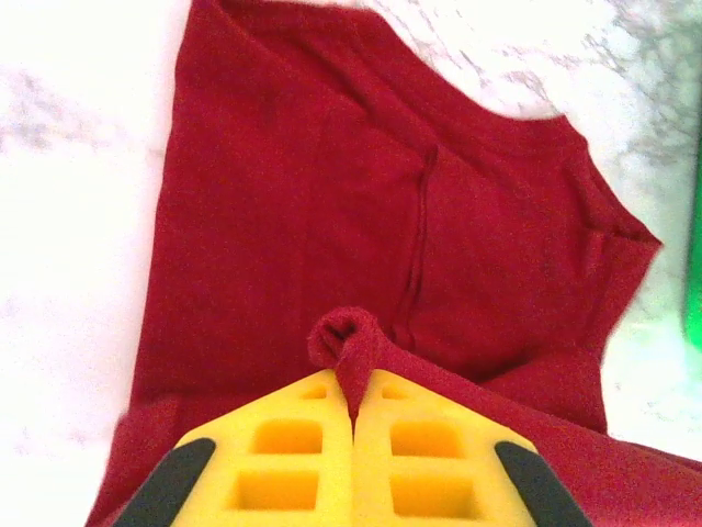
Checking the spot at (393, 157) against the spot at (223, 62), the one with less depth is the spot at (223, 62).
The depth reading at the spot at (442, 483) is six centimetres.
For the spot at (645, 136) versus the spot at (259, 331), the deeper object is the spot at (645, 136).
